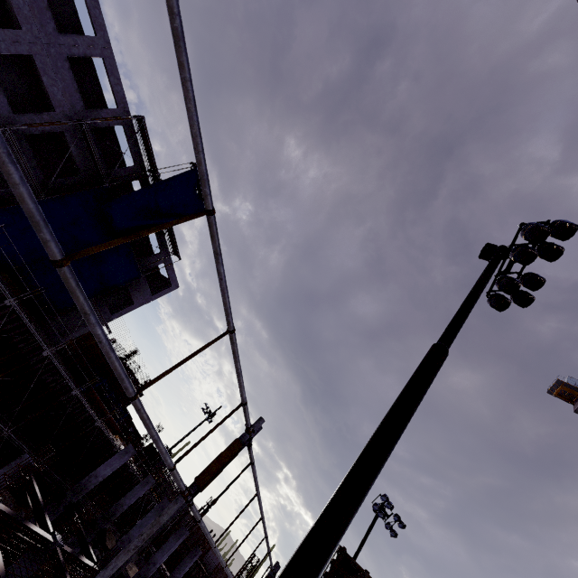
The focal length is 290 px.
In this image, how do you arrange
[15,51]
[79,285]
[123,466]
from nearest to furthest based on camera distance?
[79,285] → [15,51] → [123,466]

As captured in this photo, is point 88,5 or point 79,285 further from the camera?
point 88,5

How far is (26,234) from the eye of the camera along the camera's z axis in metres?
18.8

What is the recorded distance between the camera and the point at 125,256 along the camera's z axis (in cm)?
2397

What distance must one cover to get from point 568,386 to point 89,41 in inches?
2615

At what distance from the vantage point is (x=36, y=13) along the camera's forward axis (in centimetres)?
1670

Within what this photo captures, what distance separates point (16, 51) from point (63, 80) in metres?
2.28

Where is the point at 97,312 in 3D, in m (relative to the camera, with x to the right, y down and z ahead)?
(-17.01, 2.04, 25.61)

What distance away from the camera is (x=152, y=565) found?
19312 millimetres

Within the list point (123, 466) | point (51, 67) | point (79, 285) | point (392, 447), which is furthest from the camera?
point (123, 466)

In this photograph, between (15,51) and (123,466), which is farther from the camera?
(123,466)

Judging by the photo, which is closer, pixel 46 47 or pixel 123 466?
pixel 46 47

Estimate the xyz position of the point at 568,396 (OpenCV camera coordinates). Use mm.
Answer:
(41770, 16128, 43188)

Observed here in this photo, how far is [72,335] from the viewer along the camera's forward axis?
918 inches

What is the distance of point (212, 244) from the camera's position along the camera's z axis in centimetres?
117

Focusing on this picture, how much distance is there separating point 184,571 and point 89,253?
32.4 m

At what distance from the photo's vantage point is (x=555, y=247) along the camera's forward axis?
26.7ft

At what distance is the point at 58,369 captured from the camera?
20.4 meters

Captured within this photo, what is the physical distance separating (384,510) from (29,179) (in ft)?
110

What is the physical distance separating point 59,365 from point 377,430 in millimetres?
21792

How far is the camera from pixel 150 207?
78.0 ft

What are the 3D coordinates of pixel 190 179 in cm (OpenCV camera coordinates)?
(-870, -965, 2542)

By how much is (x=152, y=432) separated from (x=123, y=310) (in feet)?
99.5
